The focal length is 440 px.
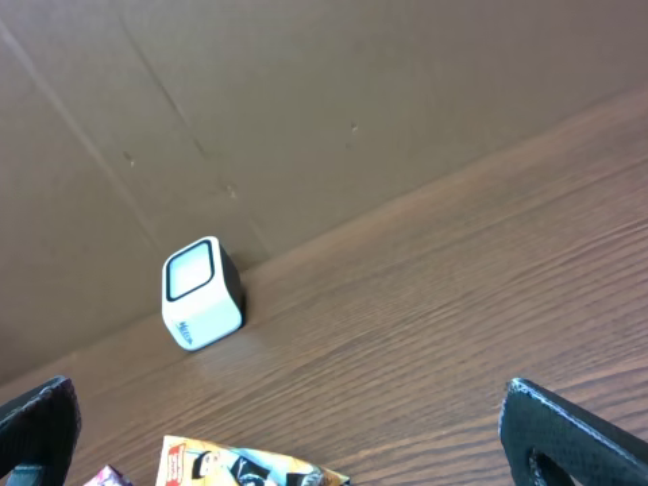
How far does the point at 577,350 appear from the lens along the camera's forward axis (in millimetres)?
299

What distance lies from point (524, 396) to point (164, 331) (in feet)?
2.02

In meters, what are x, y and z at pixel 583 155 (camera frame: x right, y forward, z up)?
(0.279, 0.493, 0.094)

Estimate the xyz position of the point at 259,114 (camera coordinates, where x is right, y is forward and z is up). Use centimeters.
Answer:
(-8.6, 57.7, 17.2)

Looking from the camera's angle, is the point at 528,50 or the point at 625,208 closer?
the point at 625,208

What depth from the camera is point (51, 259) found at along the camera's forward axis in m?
0.67

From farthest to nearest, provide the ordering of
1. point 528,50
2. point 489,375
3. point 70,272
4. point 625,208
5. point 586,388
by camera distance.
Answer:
1. point 70,272
2. point 528,50
3. point 625,208
4. point 489,375
5. point 586,388

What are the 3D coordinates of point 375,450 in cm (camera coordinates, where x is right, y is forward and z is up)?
(3.5, 30.4, -14.2)

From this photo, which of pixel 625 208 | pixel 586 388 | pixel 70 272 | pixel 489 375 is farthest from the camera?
pixel 70 272

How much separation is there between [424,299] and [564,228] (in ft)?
0.45

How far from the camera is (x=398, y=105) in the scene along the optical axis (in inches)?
22.74

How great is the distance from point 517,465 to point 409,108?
540 mm

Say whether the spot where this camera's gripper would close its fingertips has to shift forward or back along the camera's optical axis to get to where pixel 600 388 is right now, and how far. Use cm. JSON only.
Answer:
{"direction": "forward", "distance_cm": 17.7}

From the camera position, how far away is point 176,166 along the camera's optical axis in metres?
0.61

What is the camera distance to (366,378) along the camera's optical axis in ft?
1.19

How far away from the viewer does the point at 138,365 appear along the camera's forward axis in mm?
575

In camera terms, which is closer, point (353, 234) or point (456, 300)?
point (456, 300)

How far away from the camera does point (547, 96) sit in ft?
1.89

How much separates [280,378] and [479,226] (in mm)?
257

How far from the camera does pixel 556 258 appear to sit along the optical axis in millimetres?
380

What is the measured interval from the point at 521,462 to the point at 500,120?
22.43 inches

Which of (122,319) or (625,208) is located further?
(122,319)

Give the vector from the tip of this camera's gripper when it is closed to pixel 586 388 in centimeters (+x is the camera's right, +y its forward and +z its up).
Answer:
(16.5, 18.1, -5.3)

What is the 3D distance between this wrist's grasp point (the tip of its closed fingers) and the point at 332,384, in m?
0.29

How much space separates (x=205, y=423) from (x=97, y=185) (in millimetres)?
395

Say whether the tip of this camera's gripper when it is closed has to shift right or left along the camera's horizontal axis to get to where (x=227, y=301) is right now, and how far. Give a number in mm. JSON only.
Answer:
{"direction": "left", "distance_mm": 107}

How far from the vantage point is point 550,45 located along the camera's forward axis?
55.1 centimetres
